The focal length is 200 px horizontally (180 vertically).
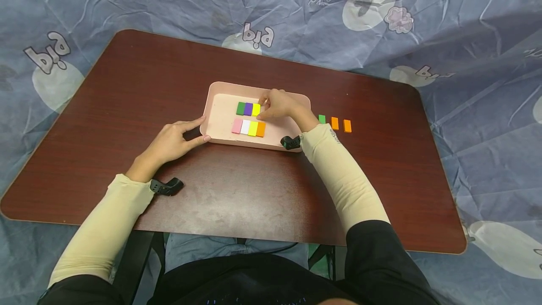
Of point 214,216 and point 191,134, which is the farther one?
point 191,134

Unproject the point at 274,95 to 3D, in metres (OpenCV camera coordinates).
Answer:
(0.022, -0.149, 0.470)

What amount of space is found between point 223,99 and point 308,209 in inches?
15.08

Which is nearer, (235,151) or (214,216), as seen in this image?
(214,216)

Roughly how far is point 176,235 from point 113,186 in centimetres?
28.2

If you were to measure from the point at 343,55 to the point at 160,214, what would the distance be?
749mm

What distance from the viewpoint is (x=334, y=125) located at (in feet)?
1.885

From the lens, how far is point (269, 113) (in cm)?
49.2

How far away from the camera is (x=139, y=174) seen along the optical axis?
0.369 meters

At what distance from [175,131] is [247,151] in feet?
0.563

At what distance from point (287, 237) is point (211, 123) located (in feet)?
1.146

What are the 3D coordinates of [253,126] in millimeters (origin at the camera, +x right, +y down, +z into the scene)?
(-31, -74, 519)

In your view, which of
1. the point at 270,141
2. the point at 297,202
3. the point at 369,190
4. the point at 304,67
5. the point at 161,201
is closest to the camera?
the point at 369,190

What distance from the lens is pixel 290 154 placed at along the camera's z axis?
52.1 cm

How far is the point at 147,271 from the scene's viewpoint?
911 mm

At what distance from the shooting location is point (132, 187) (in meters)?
0.349

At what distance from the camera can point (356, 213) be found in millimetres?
312

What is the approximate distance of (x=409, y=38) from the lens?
20.93 inches

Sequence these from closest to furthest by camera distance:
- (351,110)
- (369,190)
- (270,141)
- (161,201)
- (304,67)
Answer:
(369,190) < (161,201) < (270,141) < (351,110) < (304,67)

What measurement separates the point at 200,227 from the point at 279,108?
0.329m

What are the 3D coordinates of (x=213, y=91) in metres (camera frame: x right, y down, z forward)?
(-0.141, -0.184, 0.541)

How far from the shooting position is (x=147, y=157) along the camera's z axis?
15.13 inches

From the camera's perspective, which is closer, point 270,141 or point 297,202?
point 297,202
